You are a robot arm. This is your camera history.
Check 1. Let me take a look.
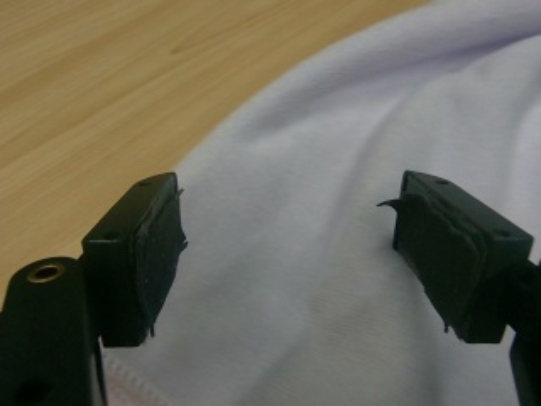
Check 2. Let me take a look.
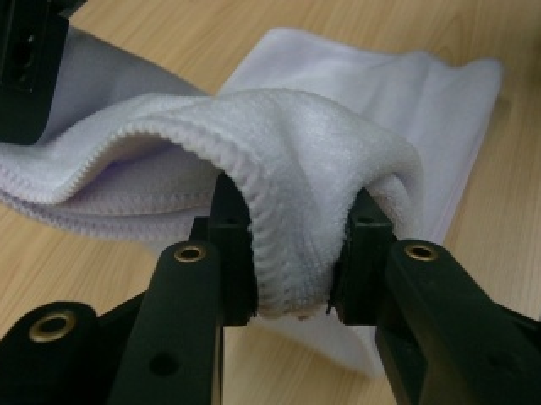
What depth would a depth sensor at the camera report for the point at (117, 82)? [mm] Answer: ~119 mm
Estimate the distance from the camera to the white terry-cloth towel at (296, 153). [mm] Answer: ~92 mm
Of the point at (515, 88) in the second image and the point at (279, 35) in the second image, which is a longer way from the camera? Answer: The point at (279, 35) in the second image
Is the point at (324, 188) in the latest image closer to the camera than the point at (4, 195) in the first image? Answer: Yes
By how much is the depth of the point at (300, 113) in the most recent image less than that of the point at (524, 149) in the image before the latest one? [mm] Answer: 52 mm
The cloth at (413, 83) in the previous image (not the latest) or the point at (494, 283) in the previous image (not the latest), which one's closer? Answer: The point at (494, 283) in the previous image (not the latest)
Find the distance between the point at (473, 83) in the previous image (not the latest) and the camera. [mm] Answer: ~165 mm
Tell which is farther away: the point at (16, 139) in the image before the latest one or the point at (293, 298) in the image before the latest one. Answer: The point at (16, 139) in the image before the latest one
